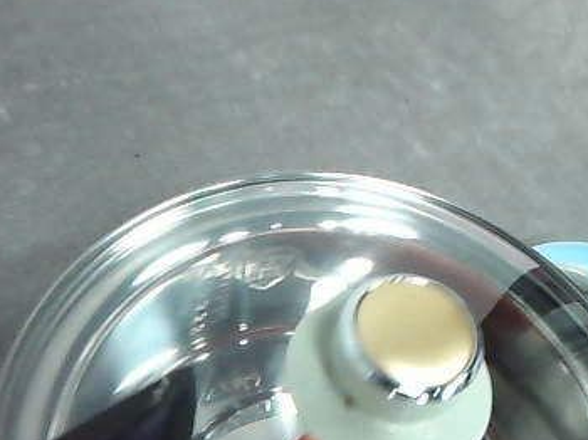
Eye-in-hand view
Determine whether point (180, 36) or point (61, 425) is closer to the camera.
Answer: Point (61, 425).
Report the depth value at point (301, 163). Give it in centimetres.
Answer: 56.1cm.
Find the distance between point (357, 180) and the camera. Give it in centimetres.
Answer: 35.0cm.
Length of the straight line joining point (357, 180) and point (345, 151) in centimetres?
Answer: 23.2cm.
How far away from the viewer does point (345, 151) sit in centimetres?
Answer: 57.9cm.
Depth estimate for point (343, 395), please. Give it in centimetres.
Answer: 23.7cm.
